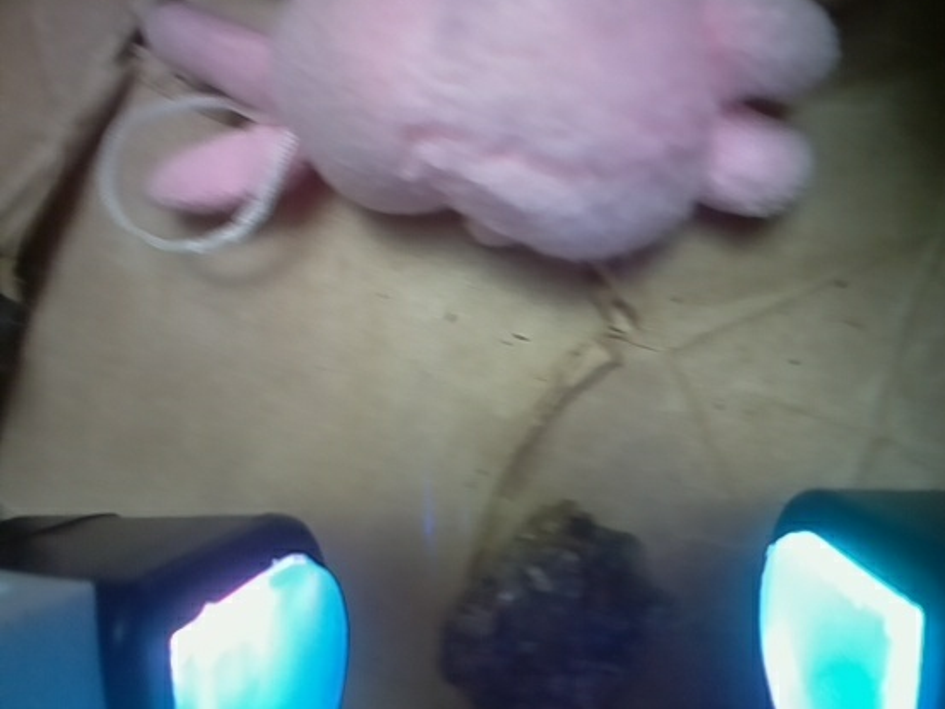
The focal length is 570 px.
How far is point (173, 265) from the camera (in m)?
0.10
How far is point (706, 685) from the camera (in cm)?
9.9
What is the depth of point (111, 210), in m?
0.10
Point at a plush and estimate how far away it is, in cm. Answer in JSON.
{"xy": [559, 87], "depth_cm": 6.3}
